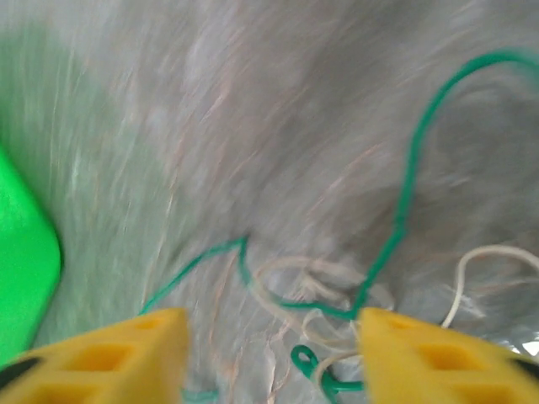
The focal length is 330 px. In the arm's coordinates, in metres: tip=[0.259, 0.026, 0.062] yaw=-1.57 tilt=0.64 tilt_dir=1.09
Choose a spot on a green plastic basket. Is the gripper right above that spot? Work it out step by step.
Green plastic basket: at (29, 241)
Where the gripper would land: (339, 268)
Error right in the picture ≈ -0.212 m
Error up in the picture ≈ -0.016 m (measured in the arm's xy plane; from this camera angle, the point appears above the landing spot)
Picture right, in the arm's axes = (cos(yaw), sin(yaw)) = (cos(-1.57), sin(-1.57)) = (0.001, -1.000)
Picture up, in the arm's axes = (-sin(yaw), cos(yaw)) = (1.000, 0.001)
Move = error right · picture right + error up · picture up = -0.212 · (0.001, -1.000) + (-0.016) · (1.000, 0.001) = (-0.016, 0.212) m
New position = tip + move = (0.259, 0.026) + (-0.016, 0.212) = (0.243, 0.238) m
Distance to move = √((-0.016)² + 0.212²) = 0.213 m
Lined up (within 0.02 m)? 0.213 ≥ 0.02, so no
